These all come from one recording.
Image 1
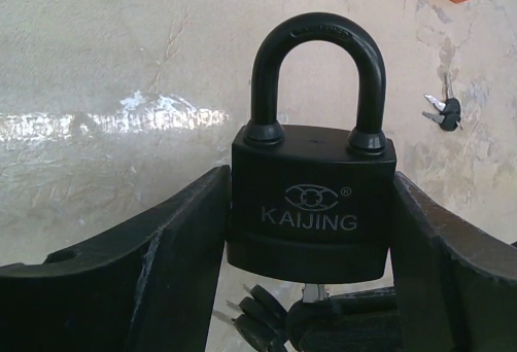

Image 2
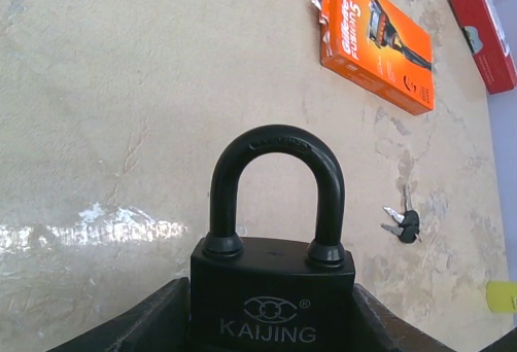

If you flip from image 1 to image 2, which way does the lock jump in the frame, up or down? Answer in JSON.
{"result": "down"}
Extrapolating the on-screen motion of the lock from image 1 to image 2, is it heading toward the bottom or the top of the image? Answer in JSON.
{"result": "the bottom"}
